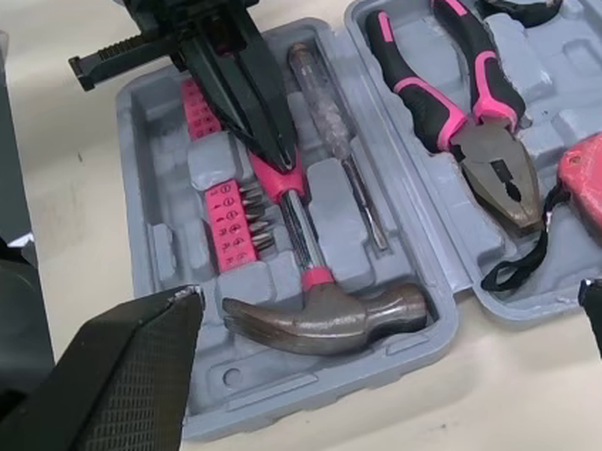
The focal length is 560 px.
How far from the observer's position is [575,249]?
8.06 inches

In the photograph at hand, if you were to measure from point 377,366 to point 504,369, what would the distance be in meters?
0.045

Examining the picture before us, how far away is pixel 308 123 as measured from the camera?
27.0cm

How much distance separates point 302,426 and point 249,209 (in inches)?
3.76

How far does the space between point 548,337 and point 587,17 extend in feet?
0.540

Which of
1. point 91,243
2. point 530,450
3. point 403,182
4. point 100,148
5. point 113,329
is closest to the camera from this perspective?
point 113,329

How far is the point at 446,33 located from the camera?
281mm

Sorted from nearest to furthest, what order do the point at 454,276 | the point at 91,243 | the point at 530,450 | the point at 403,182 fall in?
the point at 530,450, the point at 454,276, the point at 403,182, the point at 91,243

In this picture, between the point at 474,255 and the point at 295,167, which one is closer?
the point at 474,255

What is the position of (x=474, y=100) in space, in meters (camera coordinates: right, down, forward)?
(0.077, -0.055, 0.244)

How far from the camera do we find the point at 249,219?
0.246 m

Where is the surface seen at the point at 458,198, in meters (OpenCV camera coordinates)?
(0.064, -0.011, 0.223)

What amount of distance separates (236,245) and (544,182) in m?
0.130

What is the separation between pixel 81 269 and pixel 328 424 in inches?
5.52

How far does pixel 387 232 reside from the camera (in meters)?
0.223

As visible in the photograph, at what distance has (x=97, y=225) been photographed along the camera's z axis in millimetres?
280

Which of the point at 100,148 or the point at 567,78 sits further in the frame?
the point at 100,148

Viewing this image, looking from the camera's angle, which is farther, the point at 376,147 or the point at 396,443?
the point at 376,147

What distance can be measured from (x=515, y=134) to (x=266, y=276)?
0.121 m

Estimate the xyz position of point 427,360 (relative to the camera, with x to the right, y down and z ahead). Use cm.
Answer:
(4.5, 4.8, 19.5)

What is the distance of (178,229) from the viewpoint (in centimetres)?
25.5

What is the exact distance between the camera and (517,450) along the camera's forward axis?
0.581 ft

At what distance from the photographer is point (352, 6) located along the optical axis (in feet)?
0.965
